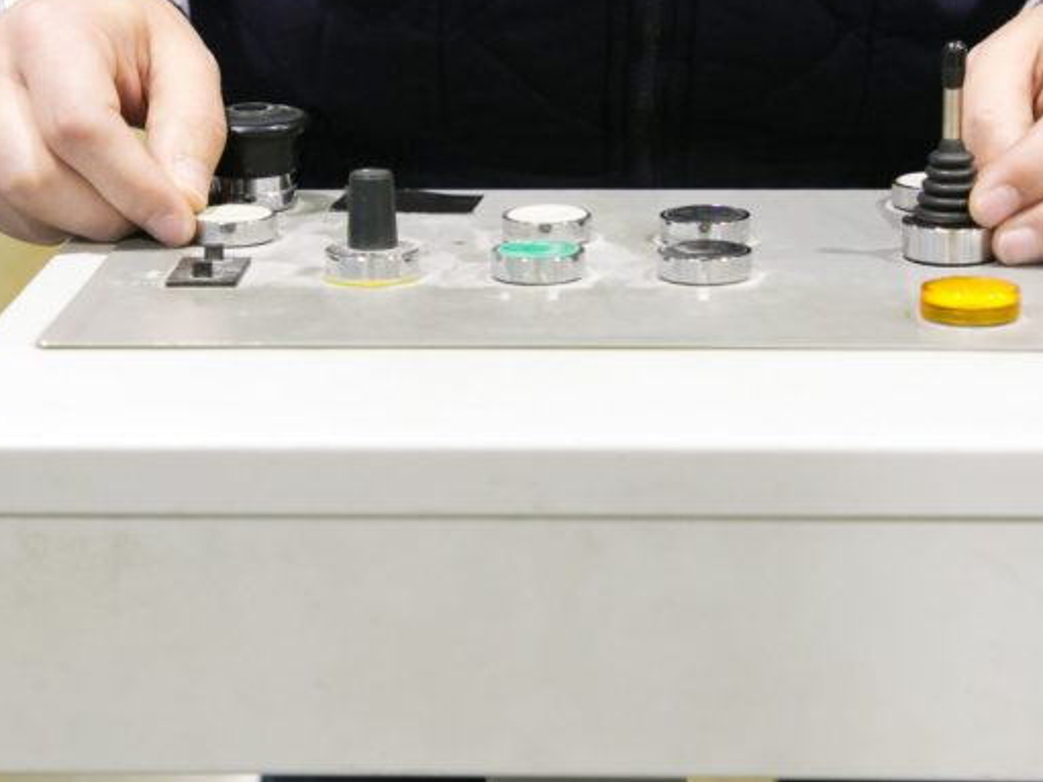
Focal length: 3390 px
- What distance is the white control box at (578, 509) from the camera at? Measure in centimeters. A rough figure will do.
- roughly 102 cm
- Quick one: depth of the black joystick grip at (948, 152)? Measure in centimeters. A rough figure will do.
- roughly 117 cm
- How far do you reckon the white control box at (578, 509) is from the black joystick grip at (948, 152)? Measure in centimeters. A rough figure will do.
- roughly 23 cm
